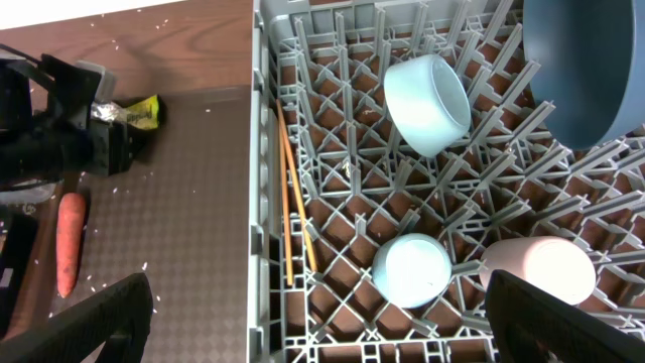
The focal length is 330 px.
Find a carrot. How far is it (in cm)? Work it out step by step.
Location: (73, 202)
Opposite edges: (64, 297), (73, 192)
Size in the image = √((73 - 64)² + (297 - 192)²) = 105 px
Real size ≈ 13.6 cm
Distance from the camera = focal length · real size / size in the image = 330 · 13.6 / 105 = 42.7 cm
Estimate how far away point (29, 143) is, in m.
0.322
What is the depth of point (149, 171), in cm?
47.0
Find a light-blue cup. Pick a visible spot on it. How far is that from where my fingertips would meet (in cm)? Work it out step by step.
Where the fingertips would meet: at (318, 299), depth ≈ 9.5 cm
Light-blue cup: at (426, 99), depth ≈ 33.3 cm
Forward = object depth - fingertip depth = 33.3 - 9.5 = 23.8 cm
Right of the fingertips ≈ 11.0 cm
Down from the fingertips ≈ -11.7 cm
Distance = √(forward² + right² + down²) = √(23.8² + 11.0² + (-11.7)²) = 28.7 cm
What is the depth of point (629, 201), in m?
0.341
